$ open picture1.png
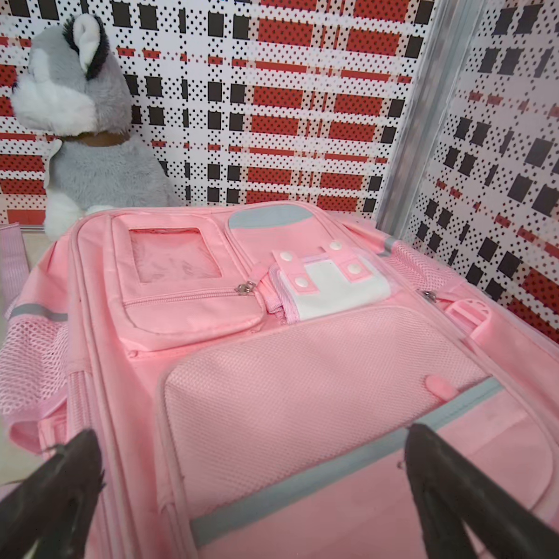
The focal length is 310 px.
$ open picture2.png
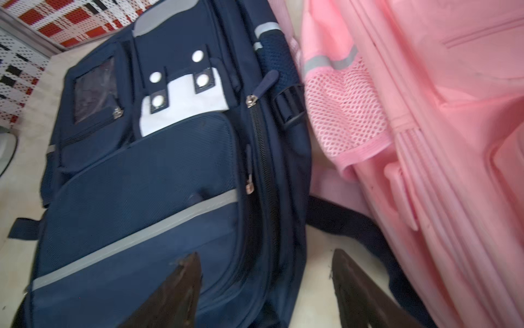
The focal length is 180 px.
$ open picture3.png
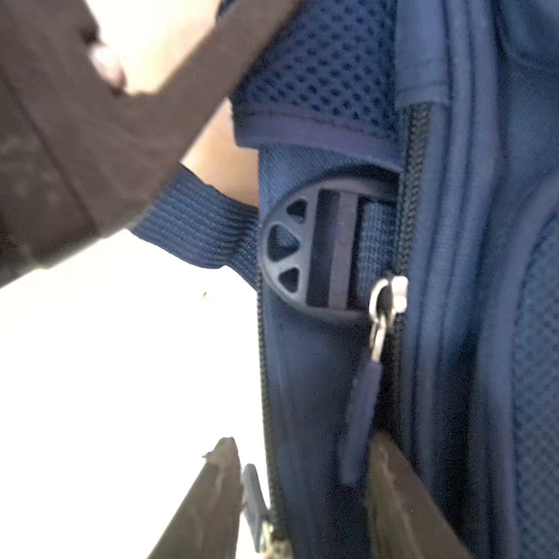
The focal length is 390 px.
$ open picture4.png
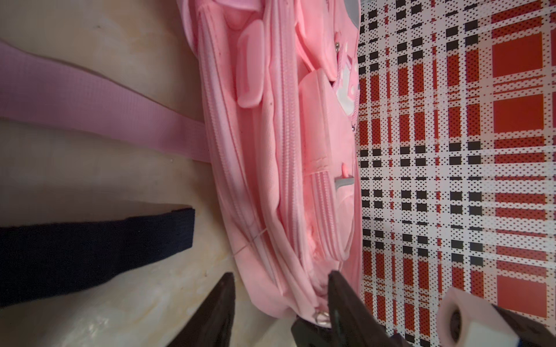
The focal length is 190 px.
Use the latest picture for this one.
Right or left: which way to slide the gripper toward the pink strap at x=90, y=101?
Left
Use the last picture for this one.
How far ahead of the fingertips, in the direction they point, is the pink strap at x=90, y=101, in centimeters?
~3.1 centimeters
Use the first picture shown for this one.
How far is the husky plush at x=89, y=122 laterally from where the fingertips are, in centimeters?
Left: 17.0 centimeters
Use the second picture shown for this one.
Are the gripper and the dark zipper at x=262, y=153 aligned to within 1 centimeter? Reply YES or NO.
NO
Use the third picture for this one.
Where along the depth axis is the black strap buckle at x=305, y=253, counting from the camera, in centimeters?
~10.0 centimeters
